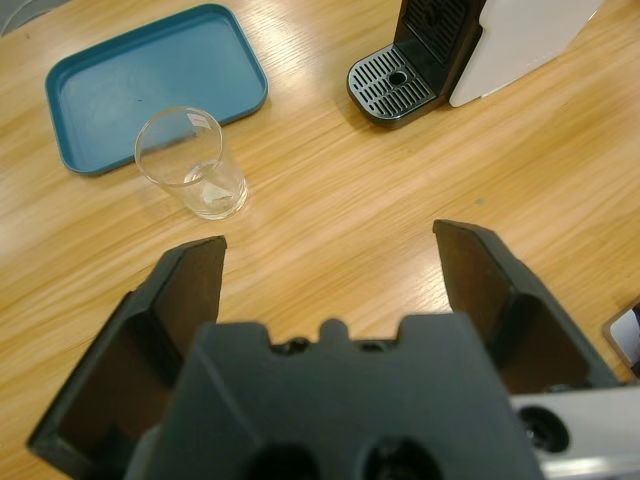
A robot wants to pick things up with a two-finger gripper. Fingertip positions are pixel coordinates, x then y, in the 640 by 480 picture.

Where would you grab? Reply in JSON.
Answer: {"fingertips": [[144, 186], [228, 128]]}

